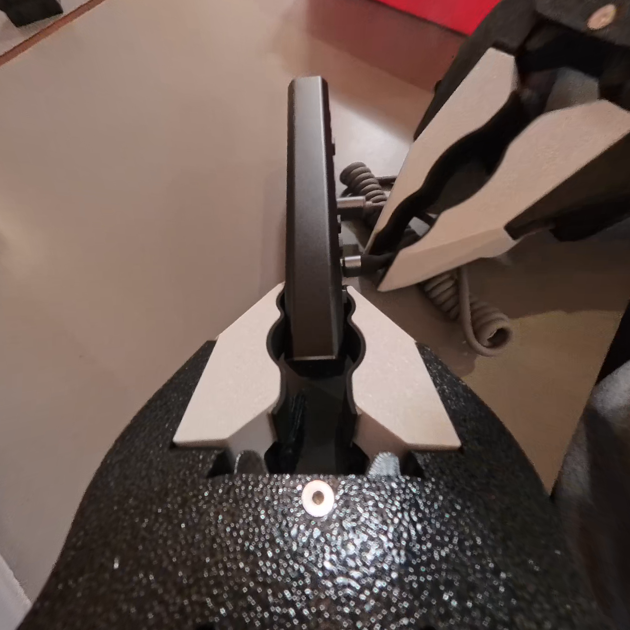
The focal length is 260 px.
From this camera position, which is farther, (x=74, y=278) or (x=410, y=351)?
(x=74, y=278)

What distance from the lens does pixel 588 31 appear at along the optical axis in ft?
0.275

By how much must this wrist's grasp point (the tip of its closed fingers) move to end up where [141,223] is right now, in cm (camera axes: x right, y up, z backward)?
(-12.6, 5.1, -3.9)

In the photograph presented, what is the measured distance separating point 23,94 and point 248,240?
0.994ft

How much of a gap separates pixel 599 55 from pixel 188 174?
226mm

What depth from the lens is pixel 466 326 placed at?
13.4cm

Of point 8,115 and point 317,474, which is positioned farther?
point 8,115

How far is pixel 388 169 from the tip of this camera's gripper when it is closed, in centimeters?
11.1

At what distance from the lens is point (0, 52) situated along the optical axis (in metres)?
0.291

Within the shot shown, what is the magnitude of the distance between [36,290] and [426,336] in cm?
25.2

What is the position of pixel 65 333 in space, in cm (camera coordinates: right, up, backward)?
(-15.6, -1.1, -16.5)

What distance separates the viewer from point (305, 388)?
0.466 feet

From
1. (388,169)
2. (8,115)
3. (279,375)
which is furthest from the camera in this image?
(8,115)

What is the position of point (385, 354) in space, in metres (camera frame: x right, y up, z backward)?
(0.024, -0.013, -0.089)

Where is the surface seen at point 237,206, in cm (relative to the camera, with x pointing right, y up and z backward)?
(-5.6, 7.8, -19.0)

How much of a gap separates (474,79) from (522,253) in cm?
9.8

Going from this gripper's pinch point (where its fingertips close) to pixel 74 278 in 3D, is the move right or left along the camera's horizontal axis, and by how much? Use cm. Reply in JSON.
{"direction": "left", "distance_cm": 16.3}

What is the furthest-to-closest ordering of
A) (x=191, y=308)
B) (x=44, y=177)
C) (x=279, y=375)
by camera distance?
(x=44, y=177), (x=191, y=308), (x=279, y=375)

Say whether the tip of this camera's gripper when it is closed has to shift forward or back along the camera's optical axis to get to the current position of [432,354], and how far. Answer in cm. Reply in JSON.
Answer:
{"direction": "back", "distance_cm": 6.3}

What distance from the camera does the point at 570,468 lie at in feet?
0.714

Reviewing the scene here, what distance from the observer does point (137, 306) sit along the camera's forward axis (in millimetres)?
168

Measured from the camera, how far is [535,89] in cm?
10.9

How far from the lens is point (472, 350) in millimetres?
142

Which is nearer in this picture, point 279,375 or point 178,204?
point 279,375

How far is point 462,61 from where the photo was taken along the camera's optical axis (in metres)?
0.115

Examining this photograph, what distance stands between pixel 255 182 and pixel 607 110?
180 mm

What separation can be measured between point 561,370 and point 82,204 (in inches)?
13.04
